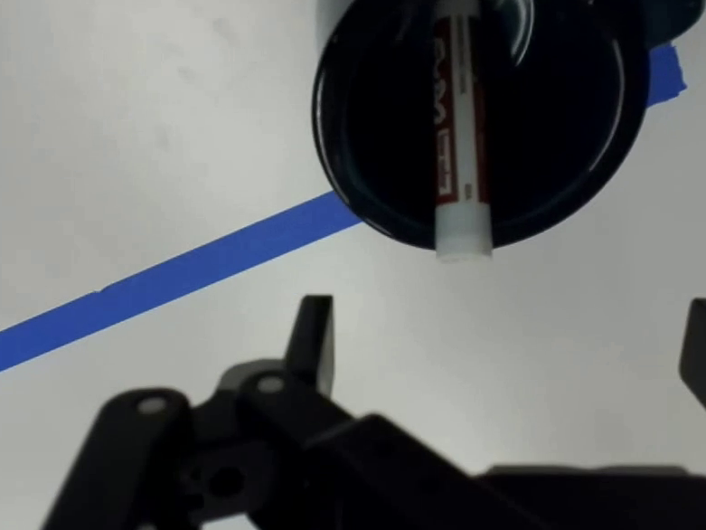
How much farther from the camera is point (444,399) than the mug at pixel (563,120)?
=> roughly 20.5 centimetres
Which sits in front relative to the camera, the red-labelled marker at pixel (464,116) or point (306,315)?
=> point (306,315)
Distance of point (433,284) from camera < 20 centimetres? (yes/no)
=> no
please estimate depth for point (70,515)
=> roughly 8.7 centimetres
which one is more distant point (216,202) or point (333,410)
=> point (216,202)
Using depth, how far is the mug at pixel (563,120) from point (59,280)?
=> roughly 25.3 centimetres
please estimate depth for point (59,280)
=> roughly 33.8 centimetres
